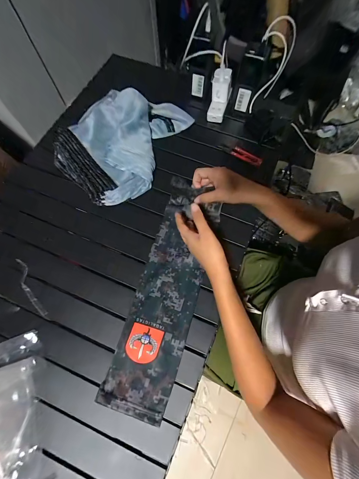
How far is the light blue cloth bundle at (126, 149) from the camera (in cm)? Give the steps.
Opposite edges: (165, 102), (98, 205)
Real size ≈ 29.5 cm
Size in pixels = √((165 - 98)² + (205 - 102)²) = 123 px
Focal length ≈ 200 px
Distance = focal length × real size / size in pixels = 200 × 29.5 / 123 = 48.0 cm
